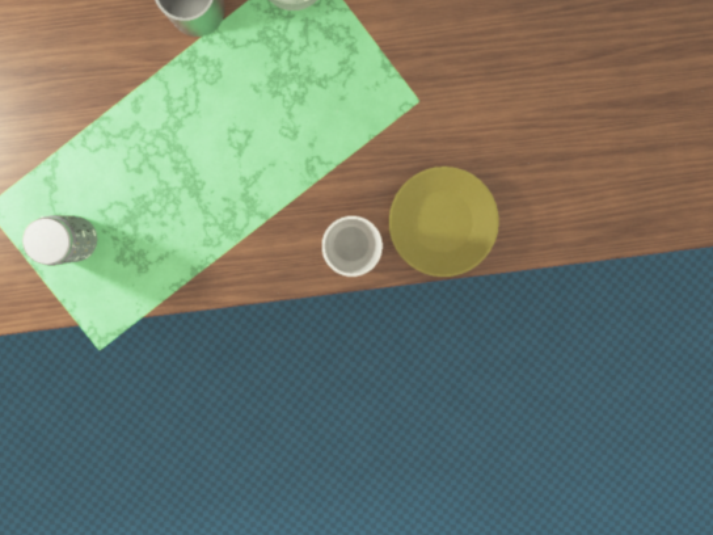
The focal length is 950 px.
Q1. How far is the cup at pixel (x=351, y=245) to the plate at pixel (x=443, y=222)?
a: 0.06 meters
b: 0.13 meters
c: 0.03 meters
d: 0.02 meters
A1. b

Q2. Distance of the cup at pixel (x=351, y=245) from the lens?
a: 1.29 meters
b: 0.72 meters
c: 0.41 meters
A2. a

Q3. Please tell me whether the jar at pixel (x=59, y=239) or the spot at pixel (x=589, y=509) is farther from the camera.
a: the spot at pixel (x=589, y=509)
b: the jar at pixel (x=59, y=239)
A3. a

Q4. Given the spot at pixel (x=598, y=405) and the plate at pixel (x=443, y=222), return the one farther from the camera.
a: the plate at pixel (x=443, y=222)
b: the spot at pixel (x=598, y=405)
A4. b

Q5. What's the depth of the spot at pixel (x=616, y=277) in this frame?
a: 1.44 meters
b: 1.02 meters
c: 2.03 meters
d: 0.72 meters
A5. c

